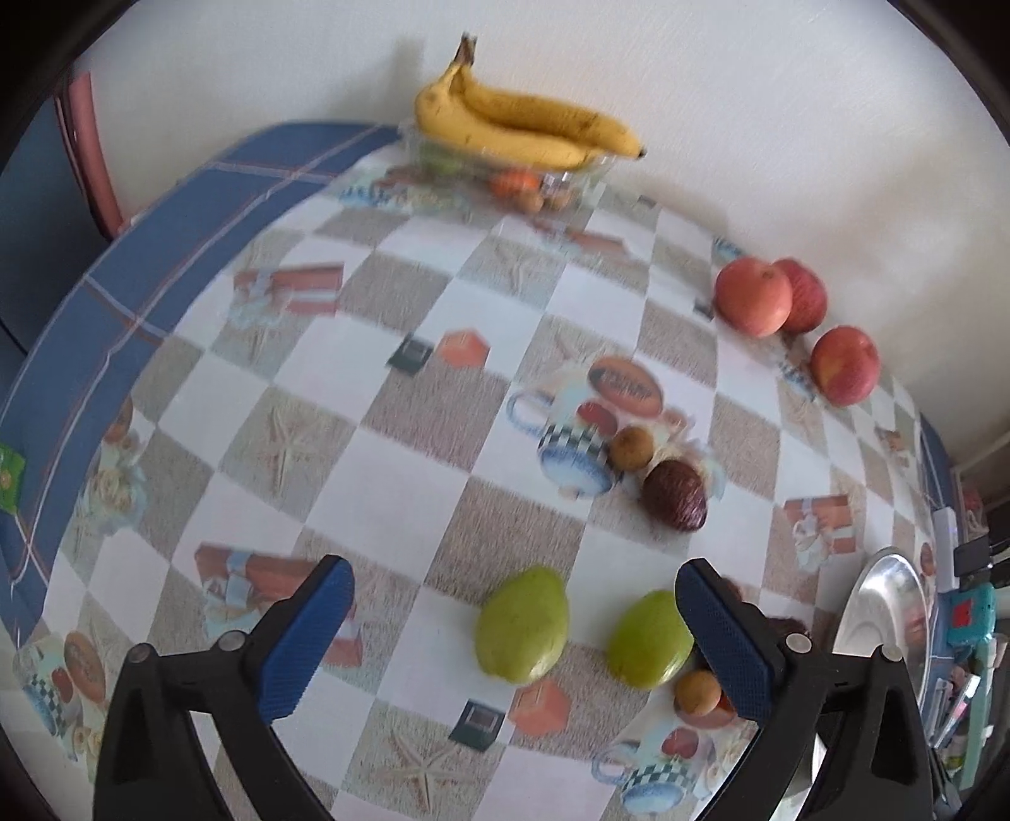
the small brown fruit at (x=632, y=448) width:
2.4 centimetres
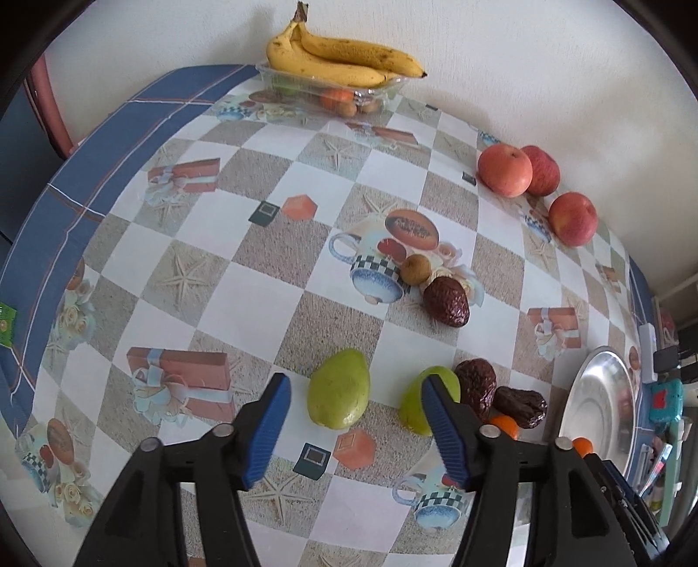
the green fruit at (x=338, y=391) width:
3.6 centimetres
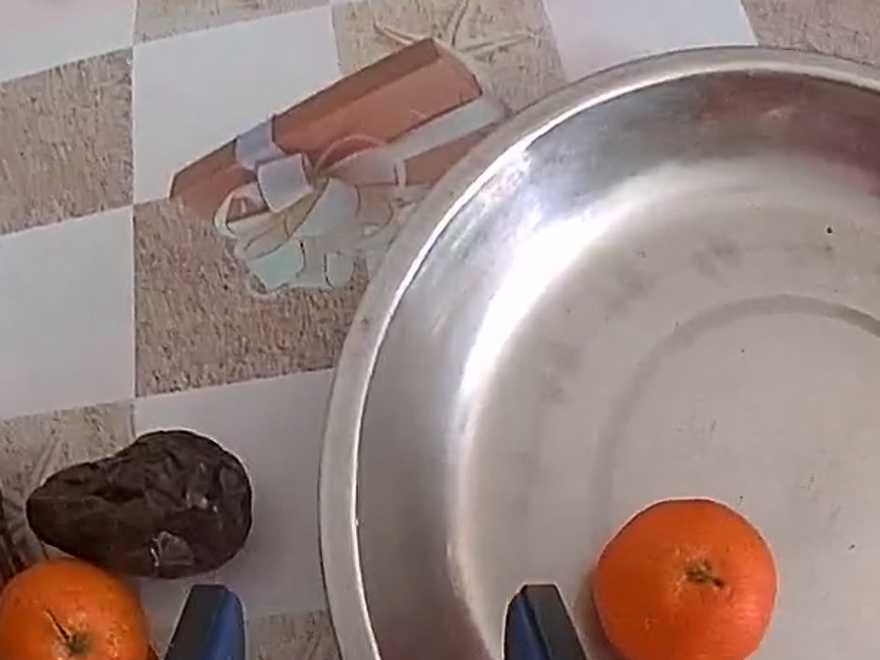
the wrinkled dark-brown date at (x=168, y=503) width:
2.9 centimetres
